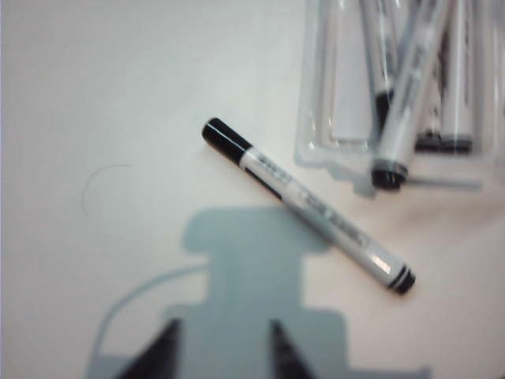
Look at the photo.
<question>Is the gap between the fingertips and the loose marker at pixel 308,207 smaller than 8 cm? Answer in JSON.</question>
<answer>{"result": false}</answer>
